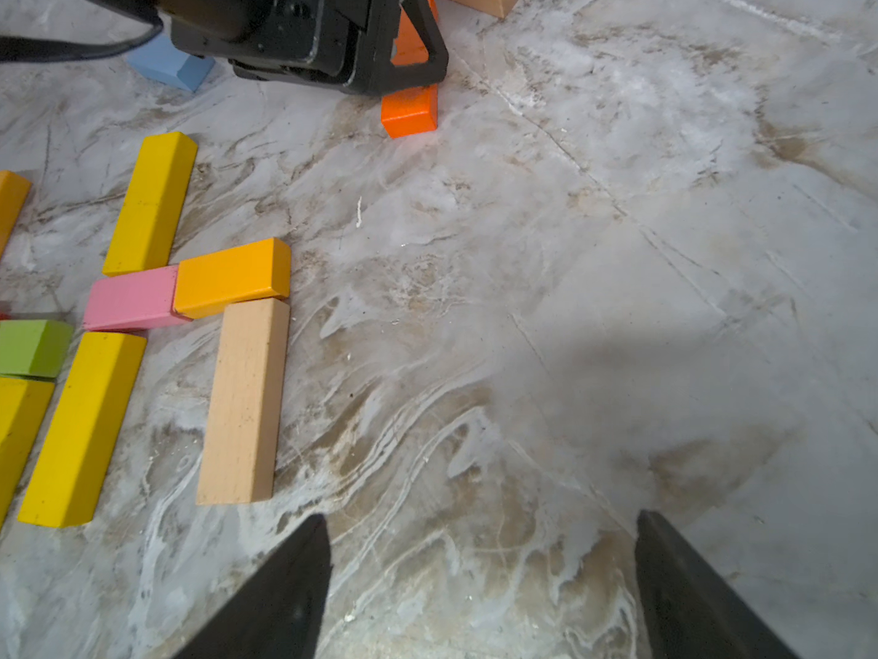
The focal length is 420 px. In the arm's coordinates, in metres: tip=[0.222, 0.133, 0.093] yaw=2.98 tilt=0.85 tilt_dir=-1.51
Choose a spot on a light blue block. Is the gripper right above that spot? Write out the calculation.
Light blue block: pixel (158, 61)
Going straight down, the gripper lands at: (535, 506)
Error right in the picture ≈ -0.252 m
Error up in the picture ≈ 0.261 m
Picture right, in the arm's axes = (cos(yaw), sin(yaw)) = (cos(2.98), sin(2.98)) = (-0.987, 0.161)
Picture up, in the arm's axes = (-sin(yaw), cos(yaw)) = (-0.161, -0.987)
Move = error right × picture right + error up × picture up = -0.252 × (-0.987, 0.161) + 0.261 × (-0.161, -0.987) = (0.207, -0.298) m
Target = tip + move = (0.222, 0.133) + (0.207, -0.298) = (0.429, -0.165) m
Distance to move = √(0.207² + (-0.298)²) = 0.363 m
Lined up (within 0.02 m)? 0.363 ≥ 0.02, so no
